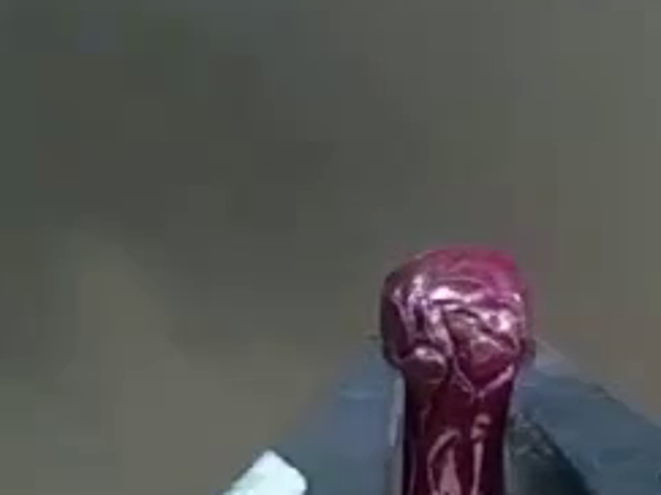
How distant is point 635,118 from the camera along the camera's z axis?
17.5 cm

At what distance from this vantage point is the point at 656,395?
0.190 metres

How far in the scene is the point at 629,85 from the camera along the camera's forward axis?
174mm

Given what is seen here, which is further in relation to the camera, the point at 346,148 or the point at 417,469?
the point at 346,148

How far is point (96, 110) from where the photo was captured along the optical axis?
0.161 metres

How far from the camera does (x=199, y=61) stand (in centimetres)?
16.1

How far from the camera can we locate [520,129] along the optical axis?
0.566 ft

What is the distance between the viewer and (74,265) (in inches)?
6.55

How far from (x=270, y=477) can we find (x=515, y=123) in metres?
0.118

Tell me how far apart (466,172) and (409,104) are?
1.8cm

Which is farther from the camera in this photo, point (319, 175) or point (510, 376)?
point (319, 175)

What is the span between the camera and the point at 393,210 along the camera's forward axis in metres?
0.172

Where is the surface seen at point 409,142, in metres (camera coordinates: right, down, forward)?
(0.015, -0.020, 0.170)

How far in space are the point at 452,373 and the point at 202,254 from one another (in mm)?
84

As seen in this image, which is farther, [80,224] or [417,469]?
[80,224]

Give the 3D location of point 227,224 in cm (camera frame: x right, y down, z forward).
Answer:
(-1.9, -0.4, 16.9)

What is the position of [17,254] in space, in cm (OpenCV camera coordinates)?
(-5.7, 0.1, 16.4)

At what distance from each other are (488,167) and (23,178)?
87 mm

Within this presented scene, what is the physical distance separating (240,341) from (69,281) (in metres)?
0.034

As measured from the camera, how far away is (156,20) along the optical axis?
0.159m

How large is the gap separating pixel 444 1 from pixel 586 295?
0.067m
